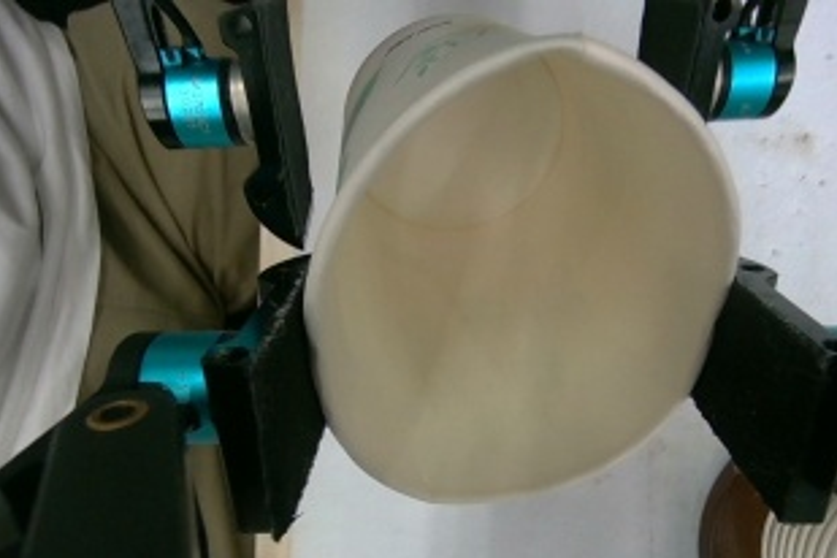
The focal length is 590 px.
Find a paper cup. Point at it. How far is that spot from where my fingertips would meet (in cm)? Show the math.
Where the fingertips would meet: at (508, 358), depth ~ 11.2 cm
Paper cup: at (524, 255), depth ~ 14.4 cm
Ahead = object depth - fingertip depth = 14.4 - 11.2 = 3.2 cm
Right of the fingertips ~ 0.6 cm
Down from the fingertips ~ -2.3 cm
Straight-line distance = sqrt(ahead**2 + right**2 + down**2) = sqrt(3.2**2 + 0.6**2 + (-2.3)**2) = 4.0 cm
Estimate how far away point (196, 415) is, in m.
0.077
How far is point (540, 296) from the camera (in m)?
0.135
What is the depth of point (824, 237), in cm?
24.5
